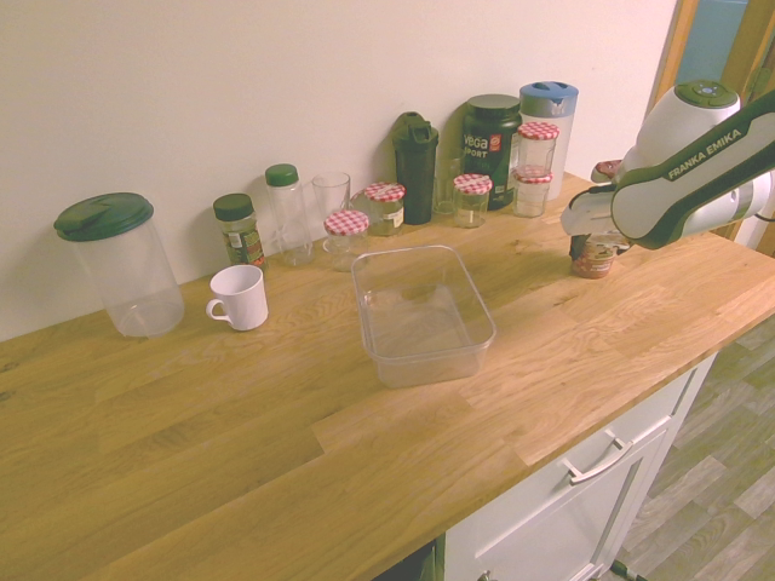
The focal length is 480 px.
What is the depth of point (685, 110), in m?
0.559
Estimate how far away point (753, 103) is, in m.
0.419
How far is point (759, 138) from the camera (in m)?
0.420
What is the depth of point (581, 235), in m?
0.783
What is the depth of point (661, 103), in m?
0.589
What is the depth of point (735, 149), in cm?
44.0
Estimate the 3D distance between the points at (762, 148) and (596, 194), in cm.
28.6
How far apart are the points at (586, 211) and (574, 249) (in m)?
0.138
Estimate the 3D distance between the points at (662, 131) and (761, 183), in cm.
12.2
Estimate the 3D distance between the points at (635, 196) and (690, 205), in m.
0.062
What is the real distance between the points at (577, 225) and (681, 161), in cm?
25.1
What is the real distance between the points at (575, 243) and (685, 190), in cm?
32.9
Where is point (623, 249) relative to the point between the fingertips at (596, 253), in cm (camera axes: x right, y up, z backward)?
4.1, 0.5, 1.4
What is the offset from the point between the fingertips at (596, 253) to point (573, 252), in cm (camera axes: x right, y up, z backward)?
-4.9, 0.1, 2.0
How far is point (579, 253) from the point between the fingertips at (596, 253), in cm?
5.5
